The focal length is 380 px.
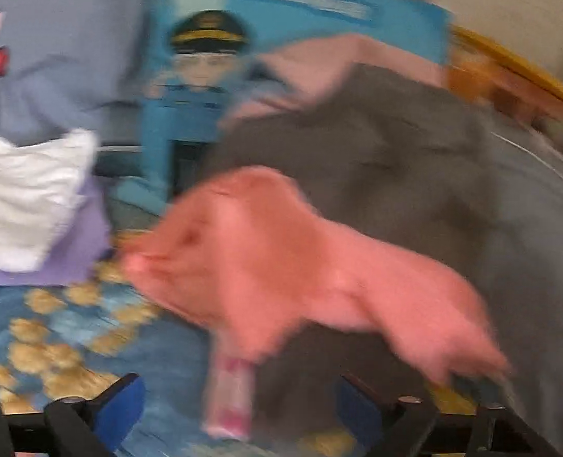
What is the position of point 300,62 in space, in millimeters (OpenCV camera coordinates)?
(21, -162, 348)

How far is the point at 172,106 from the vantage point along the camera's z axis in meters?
0.43

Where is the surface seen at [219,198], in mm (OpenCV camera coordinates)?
(-56, -28, 347)

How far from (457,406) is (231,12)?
0.51m

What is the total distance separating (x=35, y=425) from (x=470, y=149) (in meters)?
0.45

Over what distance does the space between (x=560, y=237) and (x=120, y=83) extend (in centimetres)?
59.8

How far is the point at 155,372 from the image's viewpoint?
297mm

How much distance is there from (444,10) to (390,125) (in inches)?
12.14

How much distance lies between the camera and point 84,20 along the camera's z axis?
447mm

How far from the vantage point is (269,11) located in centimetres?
42.6

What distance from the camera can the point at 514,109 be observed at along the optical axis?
568 millimetres

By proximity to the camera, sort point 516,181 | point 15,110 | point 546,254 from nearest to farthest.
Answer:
point 546,254 → point 516,181 → point 15,110

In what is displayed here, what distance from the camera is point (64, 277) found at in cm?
34.0

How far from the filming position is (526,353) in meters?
0.34

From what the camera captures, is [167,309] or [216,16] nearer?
[167,309]

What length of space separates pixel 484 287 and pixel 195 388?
13.60 inches

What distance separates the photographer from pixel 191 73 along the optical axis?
42.7 cm

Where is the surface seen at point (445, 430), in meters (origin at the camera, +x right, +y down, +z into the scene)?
(0.040, 0.045, 0.075)

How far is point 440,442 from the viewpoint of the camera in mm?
75

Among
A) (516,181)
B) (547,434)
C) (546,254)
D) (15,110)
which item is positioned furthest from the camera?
(15,110)

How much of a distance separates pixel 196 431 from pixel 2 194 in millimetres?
322

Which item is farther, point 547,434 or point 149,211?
point 149,211

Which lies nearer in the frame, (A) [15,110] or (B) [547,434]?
(B) [547,434]
